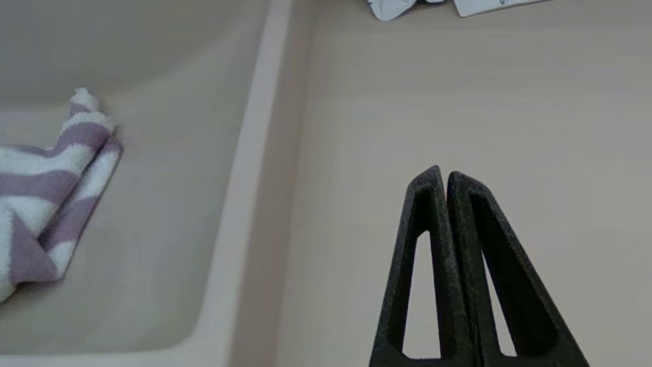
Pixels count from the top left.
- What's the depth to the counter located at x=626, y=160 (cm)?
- 30.8 centimeters.
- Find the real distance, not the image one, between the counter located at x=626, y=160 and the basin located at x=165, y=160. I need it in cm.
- 31.7 centimeters.
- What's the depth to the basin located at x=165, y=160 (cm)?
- 41.2 centimeters.
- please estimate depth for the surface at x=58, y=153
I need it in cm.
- 43.8 centimeters.
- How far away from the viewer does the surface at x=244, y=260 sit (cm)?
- 24.5 centimeters.
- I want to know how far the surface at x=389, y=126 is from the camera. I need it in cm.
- 35.3 centimeters.
